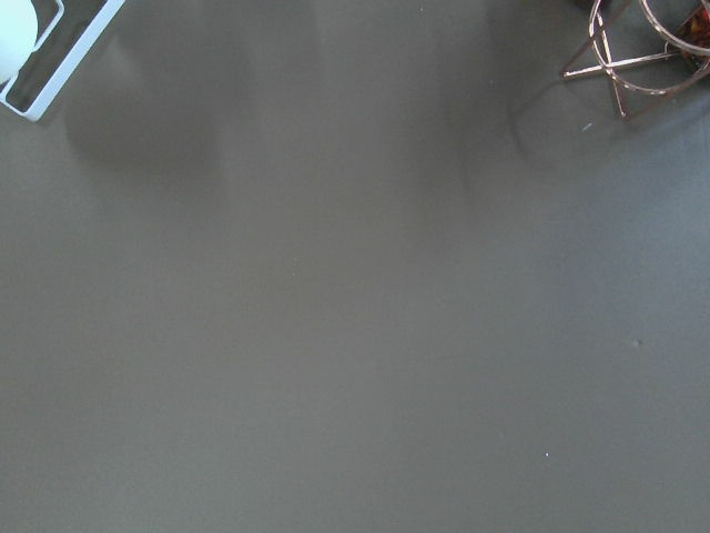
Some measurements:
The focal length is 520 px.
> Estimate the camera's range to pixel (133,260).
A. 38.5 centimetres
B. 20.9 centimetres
A
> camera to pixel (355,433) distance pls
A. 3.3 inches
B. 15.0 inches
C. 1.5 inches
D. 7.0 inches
B
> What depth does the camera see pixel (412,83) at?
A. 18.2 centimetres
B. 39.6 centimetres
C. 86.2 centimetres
B
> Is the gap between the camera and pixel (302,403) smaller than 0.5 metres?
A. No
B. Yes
B
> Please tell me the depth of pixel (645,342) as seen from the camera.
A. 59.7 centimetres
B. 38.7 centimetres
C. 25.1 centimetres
B
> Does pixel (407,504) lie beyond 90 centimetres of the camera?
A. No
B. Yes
A
